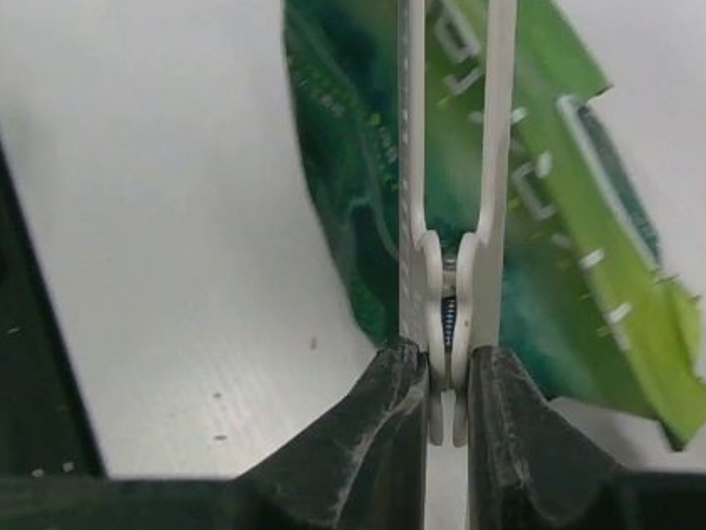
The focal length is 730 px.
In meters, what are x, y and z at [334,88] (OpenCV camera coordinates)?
(-0.006, -0.070, 0.291)

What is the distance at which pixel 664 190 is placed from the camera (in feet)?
1.202

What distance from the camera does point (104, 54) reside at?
0.479 meters

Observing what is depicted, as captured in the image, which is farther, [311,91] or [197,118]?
[197,118]

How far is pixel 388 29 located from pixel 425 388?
0.158 m

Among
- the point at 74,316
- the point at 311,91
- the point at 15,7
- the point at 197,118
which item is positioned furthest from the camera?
the point at 15,7

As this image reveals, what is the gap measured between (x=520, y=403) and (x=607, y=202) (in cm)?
13.3

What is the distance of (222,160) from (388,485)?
36.9 cm

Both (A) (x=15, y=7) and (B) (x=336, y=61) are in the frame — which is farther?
(A) (x=15, y=7)

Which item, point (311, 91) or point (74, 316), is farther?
point (74, 316)

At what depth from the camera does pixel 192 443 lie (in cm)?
36.6

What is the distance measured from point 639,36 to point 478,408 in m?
0.370

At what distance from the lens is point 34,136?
0.463m

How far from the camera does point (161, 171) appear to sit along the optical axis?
1.425ft

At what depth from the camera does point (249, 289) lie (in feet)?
1.290

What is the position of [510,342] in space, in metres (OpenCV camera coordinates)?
(0.057, 0.028, 0.255)

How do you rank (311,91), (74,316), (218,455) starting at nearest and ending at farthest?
(311,91), (218,455), (74,316)

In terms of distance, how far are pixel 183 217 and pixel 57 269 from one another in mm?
73

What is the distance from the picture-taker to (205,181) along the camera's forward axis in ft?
1.397

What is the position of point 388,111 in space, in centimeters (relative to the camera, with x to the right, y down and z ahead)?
(1.3, -5.6, 26.4)

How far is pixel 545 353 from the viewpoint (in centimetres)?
24.4

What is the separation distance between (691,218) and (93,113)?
1.158 ft

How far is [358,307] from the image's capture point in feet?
1.003
